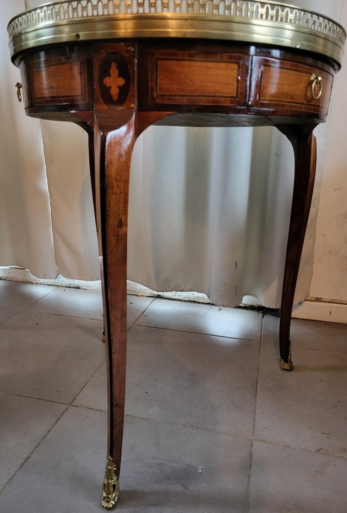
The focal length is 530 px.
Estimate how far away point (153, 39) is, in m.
0.710
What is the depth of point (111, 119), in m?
0.726
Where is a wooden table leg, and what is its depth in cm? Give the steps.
Pixel: (116, 284)
Edges: (110, 505), (116, 130)
Size in pixels = √((116 - 110)² + (505 - 130)²) = 375 px
Actual size ≈ 54.0 cm
Depth = focal length × actual size / size in pixels = 530 × 54.0 / 375 = 76.3 cm
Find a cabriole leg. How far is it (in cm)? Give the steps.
Pixel: (296, 233)
Edges: (282, 367), (304, 135)
Size in pixels = √((304 - 282)² + (367 - 135)²) = 233 px
Actual size ≈ 49.7 cm
Depth = focal length × actual size / size in pixels = 530 × 49.7 / 233 = 113.1 cm
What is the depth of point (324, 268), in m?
1.433
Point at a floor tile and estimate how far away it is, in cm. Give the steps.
Pixel: (185, 380)
Edges: (96, 374), (254, 386)
Size in pixels = √((254 - 96)² + (386 - 374)²) = 158 px
Actual size ≈ 34.6 cm
Depth = focal length × actual size / size in pixels = 530 × 34.6 / 158 = 116.1 cm
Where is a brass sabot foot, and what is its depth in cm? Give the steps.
Pixel: (110, 485)
Edges: (108, 508), (110, 456)
Size in pixels = √((110 - 108)² + (508 - 456)²) = 52 px
Actual size ≈ 8.2 cm
Depth = focal length × actual size / size in pixels = 530 × 8.2 / 52 = 83.6 cm
